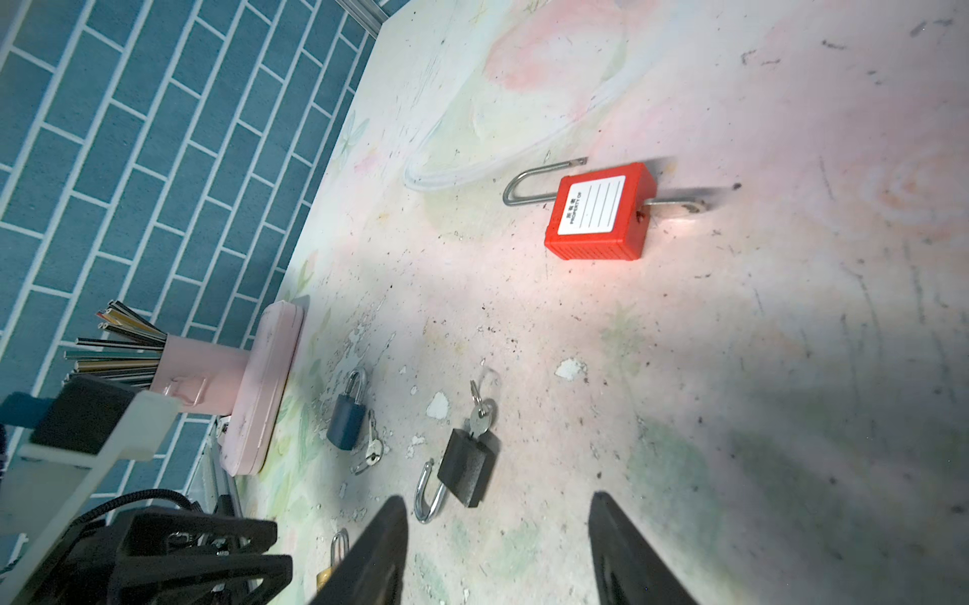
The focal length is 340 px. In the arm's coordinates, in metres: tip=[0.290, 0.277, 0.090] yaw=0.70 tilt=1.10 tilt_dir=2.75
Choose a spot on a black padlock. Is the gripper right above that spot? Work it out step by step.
Black padlock: pixel (470, 467)
Spot straight below the gripper: (607, 503)
Error right in the image ≈ -0.069 m
Error up in the image ≈ 0.015 m
Image right, in the arm's axes = (cos(yaw), sin(yaw)) = (cos(0.70), sin(0.70)) = (0.765, 0.644)
Image up, in the arm's axes = (-sin(yaw), cos(yaw)) = (-0.644, 0.765)
Move = error right × image right + error up × image up = -0.069 × (0.765, 0.644) + 0.015 × (-0.644, 0.765) = (-0.062, -0.033) m
New position = tip + move = (0.290, 0.277) + (-0.062, -0.033) = (0.228, 0.244) m
Distance to move = √((-0.062)² + (-0.033)²) = 0.070 m
Lined up (within 0.02 m)? 0.070 ≥ 0.02, so no
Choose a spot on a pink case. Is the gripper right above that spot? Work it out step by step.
Pink case: pixel (263, 387)
Spot straight below the gripper: (607, 503)
Error right in the image ≈ -0.408 m
Error up in the image ≈ 0.113 m
Image right, in the arm's axes = (cos(yaw), sin(yaw)) = (cos(0.70), sin(0.70)) = (0.765, 0.644)
Image up, in the arm's axes = (-sin(yaw), cos(yaw)) = (-0.644, 0.765)
Move = error right × image right + error up × image up = -0.408 × (0.765, 0.644) + 0.113 × (-0.644, 0.765) = (-0.385, -0.176) m
New position = tip + move = (0.290, 0.277) + (-0.385, -0.176) = (-0.095, 0.101) m
Distance to move = √((-0.385)² + (-0.176)²) = 0.423 m
Lined up (within 0.02 m)? 0.423 ≥ 0.02, so no
